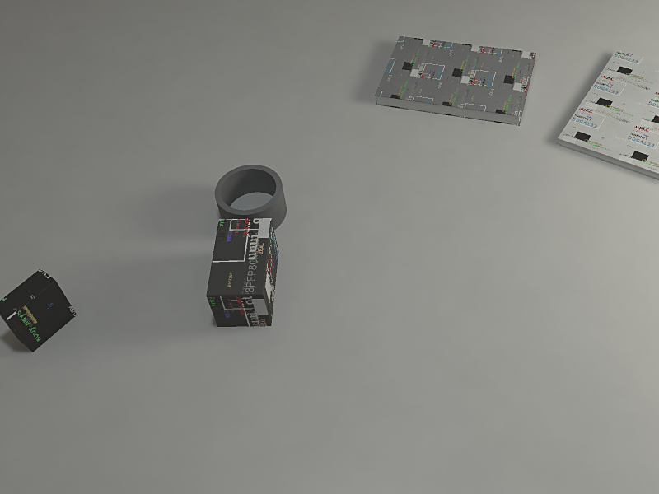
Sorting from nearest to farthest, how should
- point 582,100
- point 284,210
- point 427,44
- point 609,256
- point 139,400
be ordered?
point 139,400 < point 609,256 < point 284,210 < point 582,100 < point 427,44

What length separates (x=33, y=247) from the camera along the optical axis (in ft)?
3.50

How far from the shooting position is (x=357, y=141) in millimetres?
1143

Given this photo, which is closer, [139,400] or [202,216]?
[139,400]

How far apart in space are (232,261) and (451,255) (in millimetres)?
285

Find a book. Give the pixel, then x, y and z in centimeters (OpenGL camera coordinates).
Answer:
(457, 80), at (19.8, 25.8, -118.0)

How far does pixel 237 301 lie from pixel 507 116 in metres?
0.50

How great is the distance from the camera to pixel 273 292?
975mm

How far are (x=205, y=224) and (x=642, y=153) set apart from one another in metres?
0.61

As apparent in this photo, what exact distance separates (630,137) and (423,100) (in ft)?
0.99

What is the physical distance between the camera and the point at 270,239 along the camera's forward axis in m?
0.96

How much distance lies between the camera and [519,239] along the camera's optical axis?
3.290 feet

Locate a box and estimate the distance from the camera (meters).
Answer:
(243, 272), 0.918 meters

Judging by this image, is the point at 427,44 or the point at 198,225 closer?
the point at 198,225

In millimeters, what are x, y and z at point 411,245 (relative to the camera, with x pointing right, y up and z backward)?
(108, 2, -1011)

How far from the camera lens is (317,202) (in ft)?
3.52

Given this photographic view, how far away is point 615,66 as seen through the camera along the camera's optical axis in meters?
1.18

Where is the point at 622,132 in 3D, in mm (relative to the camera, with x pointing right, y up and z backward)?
(418, 163, -1090)

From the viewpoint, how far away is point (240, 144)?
1.16 m
